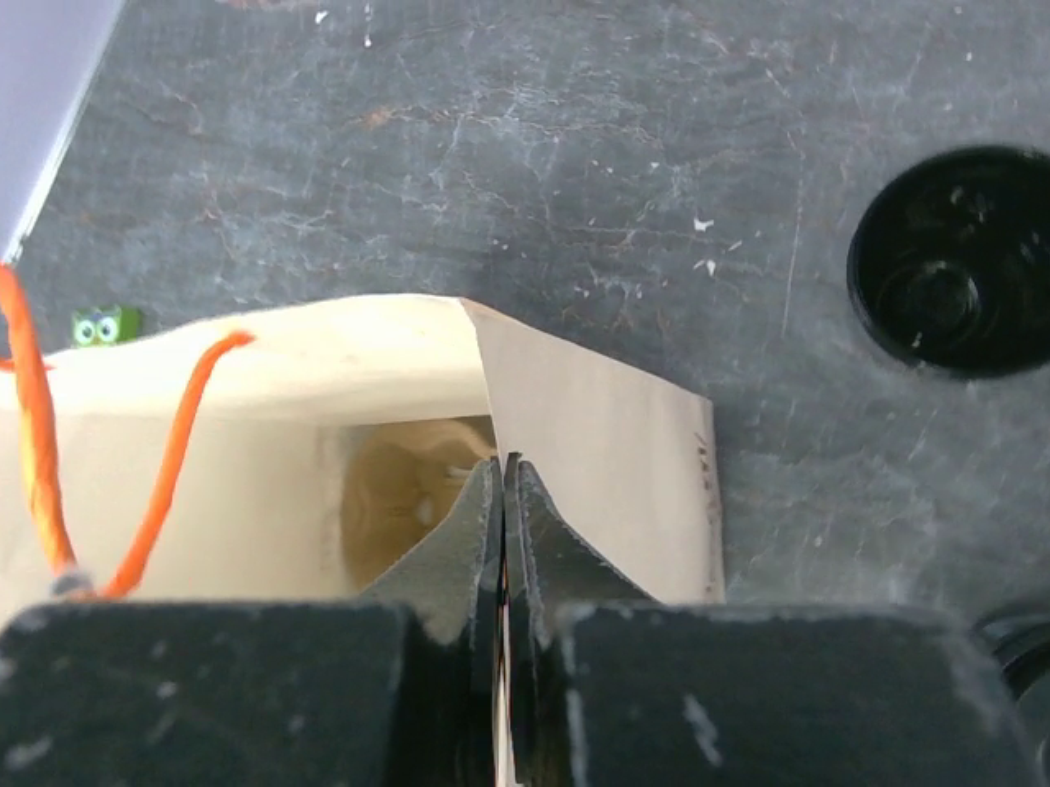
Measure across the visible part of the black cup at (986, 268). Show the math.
True size ≈ 8.7 cm
Edge pixels: (986, 146), (986, 376)
Size in the image = 376 − 146 = 230 px
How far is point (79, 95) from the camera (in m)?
0.578
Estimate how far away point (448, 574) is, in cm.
8.6
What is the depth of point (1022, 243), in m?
0.290
